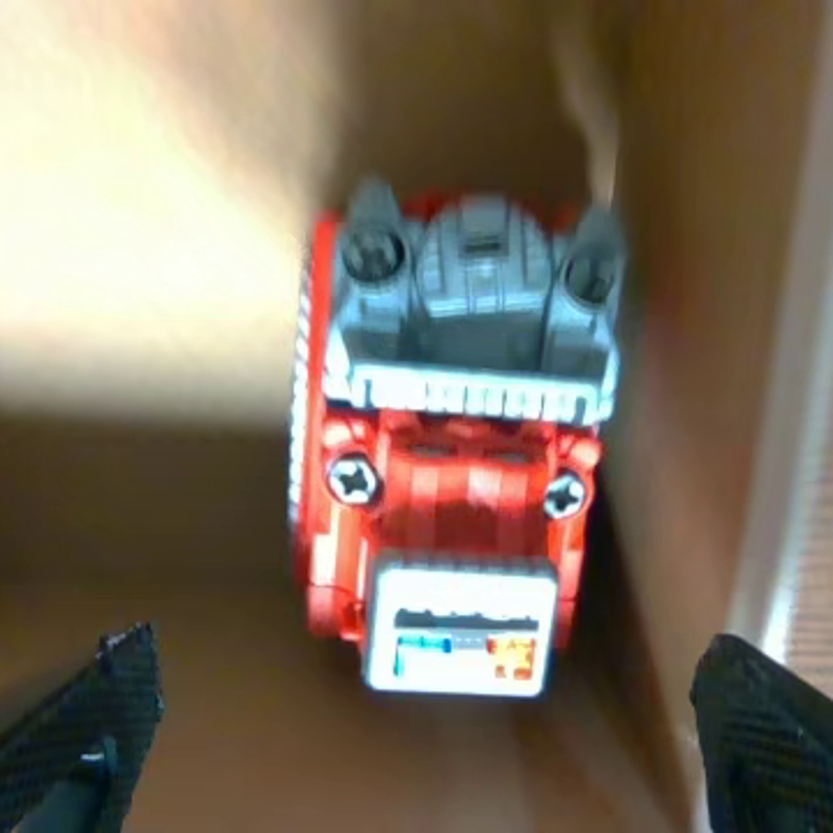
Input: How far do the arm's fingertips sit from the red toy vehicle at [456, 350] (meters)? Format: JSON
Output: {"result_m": 0.06}
